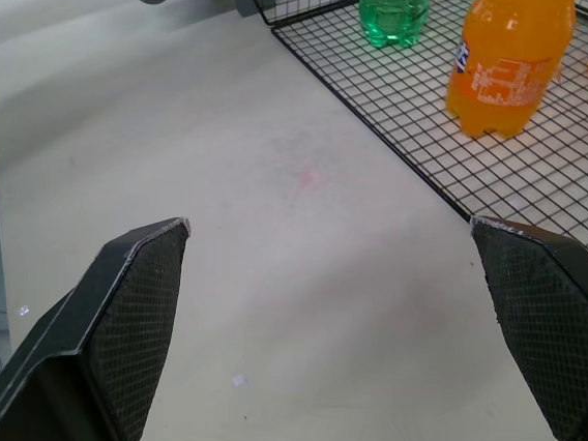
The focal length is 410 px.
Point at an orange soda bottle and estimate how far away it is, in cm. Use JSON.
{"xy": [511, 46], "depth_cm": 23.4}
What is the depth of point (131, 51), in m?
0.39
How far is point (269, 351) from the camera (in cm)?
20.0
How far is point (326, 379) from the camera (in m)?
0.19
